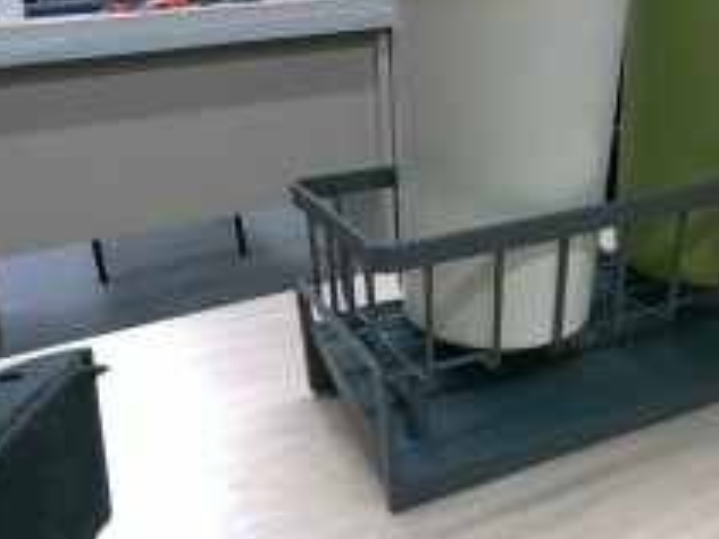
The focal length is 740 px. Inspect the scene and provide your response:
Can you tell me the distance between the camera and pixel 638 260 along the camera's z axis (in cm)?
33.8

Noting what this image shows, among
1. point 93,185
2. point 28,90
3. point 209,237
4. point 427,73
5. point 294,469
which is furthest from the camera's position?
point 209,237

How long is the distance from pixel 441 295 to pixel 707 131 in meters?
0.127

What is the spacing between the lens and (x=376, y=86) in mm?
1650

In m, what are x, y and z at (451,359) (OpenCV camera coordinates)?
(0.038, 0.037, 0.302)

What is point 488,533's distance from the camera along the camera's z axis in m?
0.256

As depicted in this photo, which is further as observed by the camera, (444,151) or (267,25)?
(267,25)

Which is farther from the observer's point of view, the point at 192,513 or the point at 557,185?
the point at 192,513

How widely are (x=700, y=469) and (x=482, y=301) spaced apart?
11.1 centimetres

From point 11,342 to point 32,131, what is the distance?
0.662 m

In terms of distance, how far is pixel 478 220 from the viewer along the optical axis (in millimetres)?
259

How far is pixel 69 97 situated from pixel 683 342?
1.292 m

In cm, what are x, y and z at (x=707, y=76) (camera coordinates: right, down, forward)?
(13.4, -7.4, 28.5)

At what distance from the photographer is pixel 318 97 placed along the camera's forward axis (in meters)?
1.599

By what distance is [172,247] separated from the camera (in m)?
2.369

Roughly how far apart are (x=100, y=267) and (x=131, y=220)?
699 millimetres

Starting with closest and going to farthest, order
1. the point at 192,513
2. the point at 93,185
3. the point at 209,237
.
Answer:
the point at 192,513
the point at 93,185
the point at 209,237

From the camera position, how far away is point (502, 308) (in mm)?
265

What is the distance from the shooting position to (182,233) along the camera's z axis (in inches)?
97.55

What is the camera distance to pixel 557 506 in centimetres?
26.7

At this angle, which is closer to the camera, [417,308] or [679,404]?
[417,308]

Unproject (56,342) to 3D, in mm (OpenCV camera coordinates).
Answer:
(-733, 180, 1800)

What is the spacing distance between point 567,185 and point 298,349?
0.617 ft
